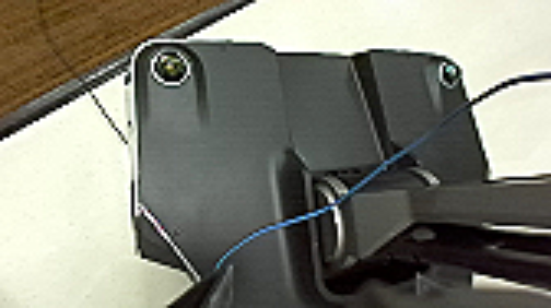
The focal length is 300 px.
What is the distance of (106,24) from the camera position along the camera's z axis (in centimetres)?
67.4

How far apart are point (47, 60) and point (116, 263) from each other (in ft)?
1.519

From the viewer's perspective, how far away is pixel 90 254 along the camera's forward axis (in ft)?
2.041

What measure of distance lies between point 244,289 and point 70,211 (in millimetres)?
456

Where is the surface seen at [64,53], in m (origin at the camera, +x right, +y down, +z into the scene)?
(-0.463, -0.220, 0.650)

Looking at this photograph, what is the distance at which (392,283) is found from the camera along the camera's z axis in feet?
1.425

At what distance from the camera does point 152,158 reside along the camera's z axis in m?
0.402

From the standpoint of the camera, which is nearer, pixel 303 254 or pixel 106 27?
pixel 303 254

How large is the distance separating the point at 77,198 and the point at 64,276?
0.526 feet

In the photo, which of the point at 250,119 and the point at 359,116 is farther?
the point at 359,116

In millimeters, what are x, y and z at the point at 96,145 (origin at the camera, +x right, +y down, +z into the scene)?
(-389, -18, 648)

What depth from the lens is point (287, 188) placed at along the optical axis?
1.432ft

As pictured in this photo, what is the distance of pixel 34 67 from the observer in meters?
0.634

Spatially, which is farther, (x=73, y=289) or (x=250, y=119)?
(x=73, y=289)

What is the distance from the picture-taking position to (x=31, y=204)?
1.991 ft

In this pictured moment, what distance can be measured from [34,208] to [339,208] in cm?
62.2

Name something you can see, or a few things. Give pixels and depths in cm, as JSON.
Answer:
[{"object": "pale floor", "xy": [50, 230], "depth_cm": 61.0}]

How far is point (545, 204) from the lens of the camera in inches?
8.26
